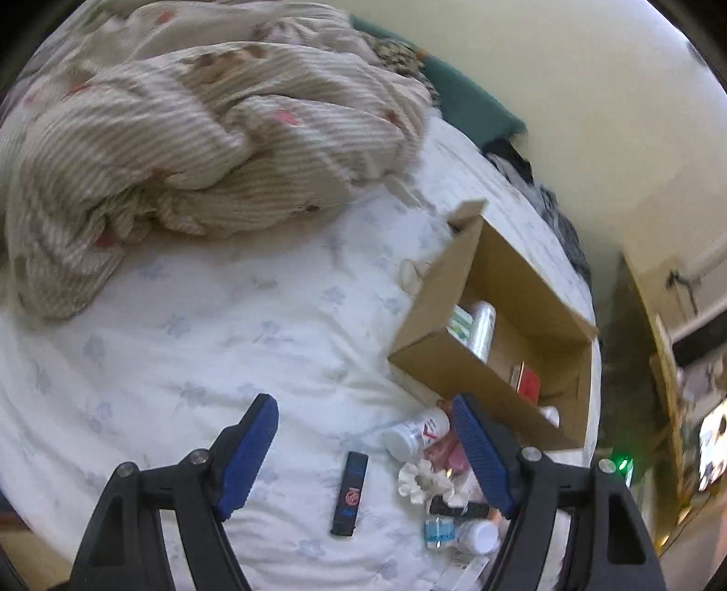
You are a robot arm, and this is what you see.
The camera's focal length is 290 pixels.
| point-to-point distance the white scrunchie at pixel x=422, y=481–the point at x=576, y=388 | 28.3 cm |
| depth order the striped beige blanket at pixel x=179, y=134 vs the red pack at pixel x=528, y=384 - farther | the red pack |
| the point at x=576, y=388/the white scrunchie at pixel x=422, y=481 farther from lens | the point at x=576, y=388 |
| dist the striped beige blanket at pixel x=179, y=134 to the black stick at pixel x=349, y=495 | 31.3 cm |
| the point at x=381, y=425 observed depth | 24.6 cm |
